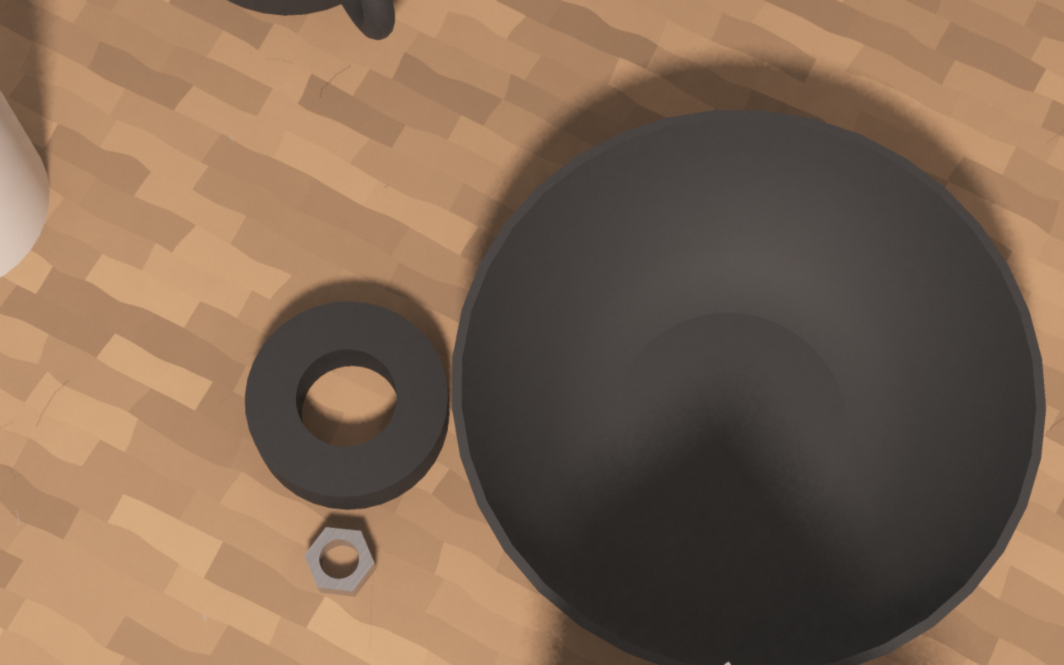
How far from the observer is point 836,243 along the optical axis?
0.64m

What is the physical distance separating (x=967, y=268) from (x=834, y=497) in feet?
0.28

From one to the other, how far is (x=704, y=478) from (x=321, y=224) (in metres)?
0.15

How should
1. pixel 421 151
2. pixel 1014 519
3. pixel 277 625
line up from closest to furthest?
pixel 1014 519, pixel 277 625, pixel 421 151

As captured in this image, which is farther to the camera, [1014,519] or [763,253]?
[763,253]

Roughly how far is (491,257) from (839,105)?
150mm

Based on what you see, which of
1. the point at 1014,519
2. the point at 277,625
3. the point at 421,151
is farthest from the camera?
the point at 421,151

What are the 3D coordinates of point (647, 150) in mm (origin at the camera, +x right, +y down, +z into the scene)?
(37, -58, 616)

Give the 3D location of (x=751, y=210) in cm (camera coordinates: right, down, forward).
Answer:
(7.1, -4.0, 63.6)

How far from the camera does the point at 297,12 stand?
67.8 centimetres

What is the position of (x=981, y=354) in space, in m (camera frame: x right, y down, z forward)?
(0.140, 0.007, 0.609)

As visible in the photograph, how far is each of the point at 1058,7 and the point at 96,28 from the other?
0.34m

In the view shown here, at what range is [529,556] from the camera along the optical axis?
1.888 feet

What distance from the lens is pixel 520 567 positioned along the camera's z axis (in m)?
0.57

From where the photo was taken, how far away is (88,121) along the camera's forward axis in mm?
666

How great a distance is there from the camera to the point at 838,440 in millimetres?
631

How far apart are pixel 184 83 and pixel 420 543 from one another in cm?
18.1

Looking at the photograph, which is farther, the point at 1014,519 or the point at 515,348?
the point at 515,348

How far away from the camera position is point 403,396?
2.029 feet

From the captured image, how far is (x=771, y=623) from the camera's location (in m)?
0.59

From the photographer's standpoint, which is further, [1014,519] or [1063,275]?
[1063,275]

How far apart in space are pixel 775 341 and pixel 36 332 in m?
0.24

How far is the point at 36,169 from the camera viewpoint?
0.64m
